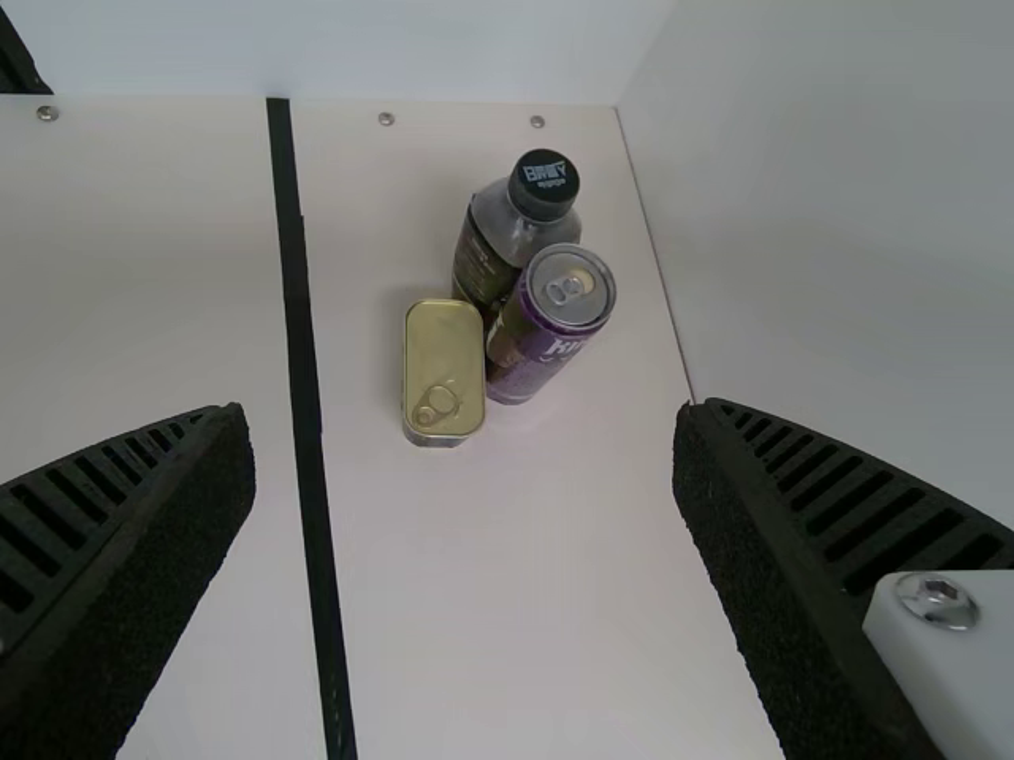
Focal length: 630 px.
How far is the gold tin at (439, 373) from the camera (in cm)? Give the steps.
Physical size ~ 5.5 cm
Endpoints: (404, 373), (484, 373)
Size in the image = 484 - 404 = 80 px
Distance from the camera = focal length * physical size / size in the image = 630 * 5.5 / 80 = 43.3 cm
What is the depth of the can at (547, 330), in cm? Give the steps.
Physical size ~ 5.2 cm
Endpoints: (510, 296), (574, 356)
Size in the image = sqrt((574 - 510)**2 + (356 - 296)**2) = 88 px
Distance from the camera = focal length * physical size / size in the image = 630 * 5.2 / 88 = 37.2 cm
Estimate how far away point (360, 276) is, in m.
0.490
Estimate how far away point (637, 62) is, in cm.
55.6
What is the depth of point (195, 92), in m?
0.501
